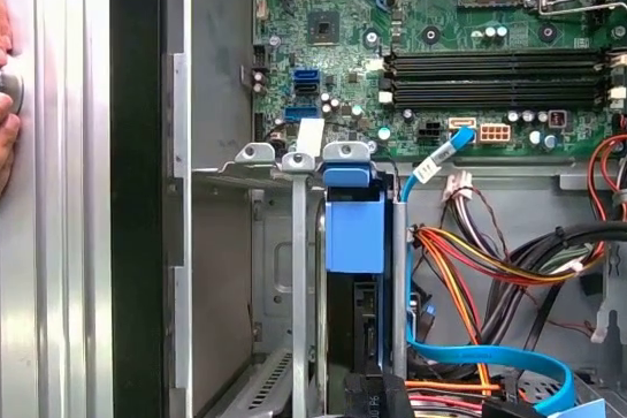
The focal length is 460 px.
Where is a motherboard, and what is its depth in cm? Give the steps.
Location: (404, 40)
Endpoints: (254, 48), (626, 48)
Size in the image = 626 - 254 = 372 px
Actual size ≈ 23.8 cm
Depth = focal length · actual size / size in the image = 460 · 23.8 / 372 = 29.4 cm
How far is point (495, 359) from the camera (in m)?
0.202
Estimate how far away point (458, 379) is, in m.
0.253
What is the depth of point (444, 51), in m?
0.302
